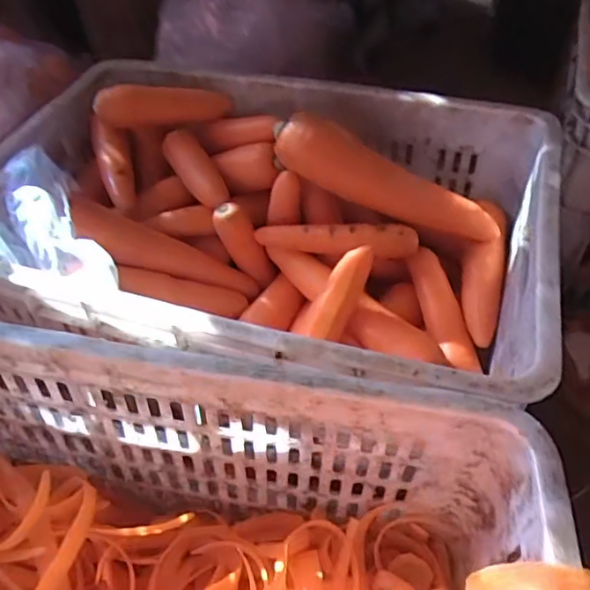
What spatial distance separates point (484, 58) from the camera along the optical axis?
4.549 ft

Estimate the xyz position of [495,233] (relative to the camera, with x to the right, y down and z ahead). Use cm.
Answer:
(20.9, -6.4, 59.2)

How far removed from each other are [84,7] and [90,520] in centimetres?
124.3

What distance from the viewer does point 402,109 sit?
624 millimetres

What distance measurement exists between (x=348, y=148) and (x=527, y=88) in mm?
1070

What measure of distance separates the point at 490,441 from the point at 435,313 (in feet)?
0.772

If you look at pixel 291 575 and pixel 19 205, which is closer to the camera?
pixel 291 575

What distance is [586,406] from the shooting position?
0.638 meters

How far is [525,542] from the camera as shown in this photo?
1.011 ft

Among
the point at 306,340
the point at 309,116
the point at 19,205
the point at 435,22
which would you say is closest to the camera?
the point at 306,340

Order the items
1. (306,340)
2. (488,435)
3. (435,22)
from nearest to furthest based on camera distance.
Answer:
1. (488,435)
2. (306,340)
3. (435,22)

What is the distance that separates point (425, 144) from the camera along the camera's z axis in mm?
638

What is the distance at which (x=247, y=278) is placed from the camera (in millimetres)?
627

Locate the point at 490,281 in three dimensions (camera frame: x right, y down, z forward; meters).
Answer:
(0.200, -0.014, 0.581)

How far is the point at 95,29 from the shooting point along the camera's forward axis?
1.382m

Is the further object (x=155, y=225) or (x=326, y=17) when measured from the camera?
(x=326, y=17)

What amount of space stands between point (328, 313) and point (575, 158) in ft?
1.088

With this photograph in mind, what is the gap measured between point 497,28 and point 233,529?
4.397ft

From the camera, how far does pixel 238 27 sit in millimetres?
729

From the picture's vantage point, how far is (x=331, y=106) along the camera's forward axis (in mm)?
635

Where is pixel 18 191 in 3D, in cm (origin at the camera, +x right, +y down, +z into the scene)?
(-23.7, -8.9, 48.7)

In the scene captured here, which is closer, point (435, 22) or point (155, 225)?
point (155, 225)

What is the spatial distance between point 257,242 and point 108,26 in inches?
40.36
